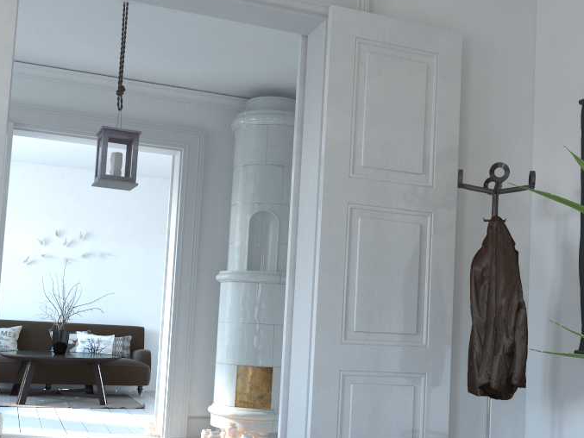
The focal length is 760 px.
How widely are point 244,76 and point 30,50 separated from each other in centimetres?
155

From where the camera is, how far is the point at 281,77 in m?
5.85

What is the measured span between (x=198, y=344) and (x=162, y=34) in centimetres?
246

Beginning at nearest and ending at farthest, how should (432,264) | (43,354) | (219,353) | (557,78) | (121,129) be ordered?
1. (432,264)
2. (557,78)
3. (121,129)
4. (219,353)
5. (43,354)

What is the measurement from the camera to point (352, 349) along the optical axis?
3.24 meters

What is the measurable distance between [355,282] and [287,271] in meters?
0.41

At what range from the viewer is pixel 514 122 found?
3.76m

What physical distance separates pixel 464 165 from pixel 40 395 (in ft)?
19.4

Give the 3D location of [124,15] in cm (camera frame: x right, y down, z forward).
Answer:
(-100, -121, 463)

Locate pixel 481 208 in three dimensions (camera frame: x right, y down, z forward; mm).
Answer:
(903, -50, 3645)

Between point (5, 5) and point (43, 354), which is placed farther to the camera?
point (43, 354)

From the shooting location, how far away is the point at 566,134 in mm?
3566

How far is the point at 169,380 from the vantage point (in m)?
5.99

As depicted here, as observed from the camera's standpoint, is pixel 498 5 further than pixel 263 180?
No

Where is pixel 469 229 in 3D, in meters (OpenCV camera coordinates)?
(0.84, 0.05, 3.61)

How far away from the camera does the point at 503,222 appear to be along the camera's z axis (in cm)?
319

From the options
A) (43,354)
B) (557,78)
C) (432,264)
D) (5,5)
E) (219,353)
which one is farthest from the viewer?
(43,354)

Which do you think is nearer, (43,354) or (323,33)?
(323,33)

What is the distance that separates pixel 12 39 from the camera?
114 inches

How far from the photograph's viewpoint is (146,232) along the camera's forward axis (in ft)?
33.1

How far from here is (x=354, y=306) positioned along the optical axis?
3271 millimetres

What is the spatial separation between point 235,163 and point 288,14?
2.77 meters

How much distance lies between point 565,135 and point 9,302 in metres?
7.65
